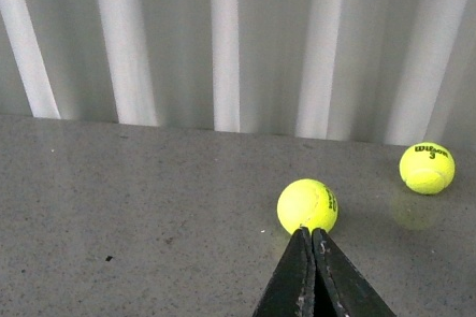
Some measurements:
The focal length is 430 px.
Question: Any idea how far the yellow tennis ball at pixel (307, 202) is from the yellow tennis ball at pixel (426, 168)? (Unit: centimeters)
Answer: 18.6 centimeters.

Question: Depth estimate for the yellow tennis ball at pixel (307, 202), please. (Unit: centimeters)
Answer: 45.5 centimeters.

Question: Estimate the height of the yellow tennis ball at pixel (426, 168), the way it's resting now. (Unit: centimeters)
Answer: 6.1 centimeters.

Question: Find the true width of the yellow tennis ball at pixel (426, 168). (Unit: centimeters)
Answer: 6.8 centimeters.

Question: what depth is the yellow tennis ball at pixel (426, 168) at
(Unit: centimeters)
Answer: 54.5 centimeters.

